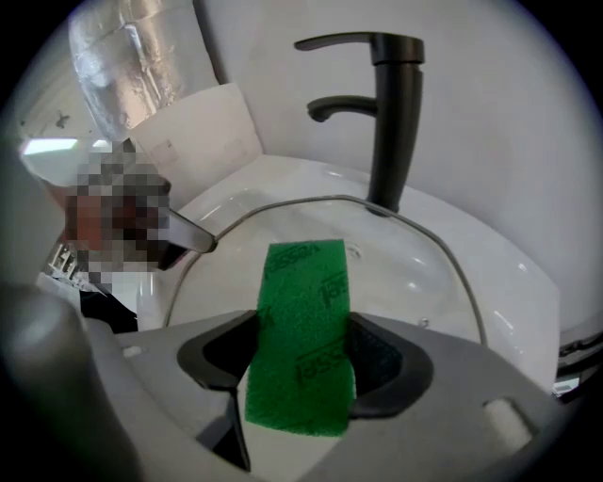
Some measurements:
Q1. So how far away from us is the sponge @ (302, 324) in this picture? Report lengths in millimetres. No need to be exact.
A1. 88

